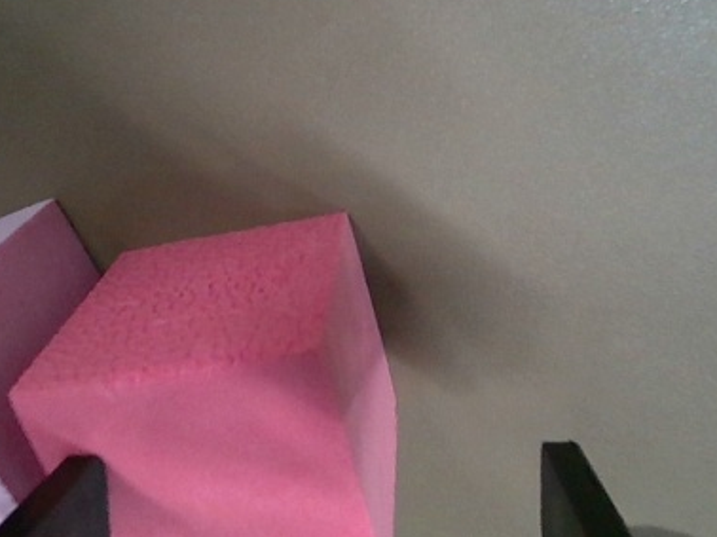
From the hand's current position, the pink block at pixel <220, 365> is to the left.
